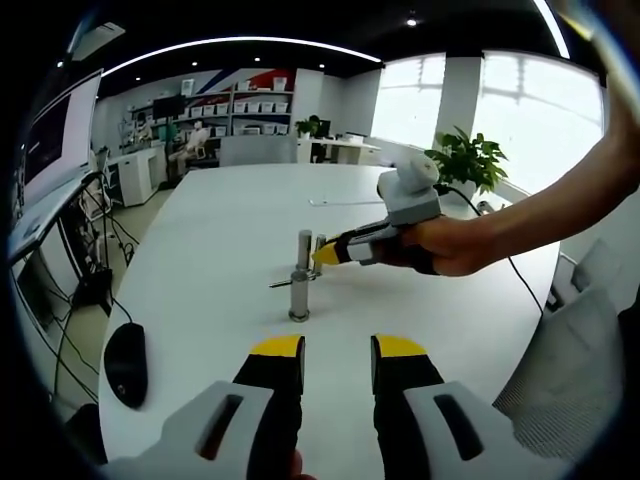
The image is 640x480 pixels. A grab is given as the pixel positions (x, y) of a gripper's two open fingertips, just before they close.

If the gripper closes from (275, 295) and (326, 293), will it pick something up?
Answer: Yes

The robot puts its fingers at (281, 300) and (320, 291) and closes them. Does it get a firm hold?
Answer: Yes

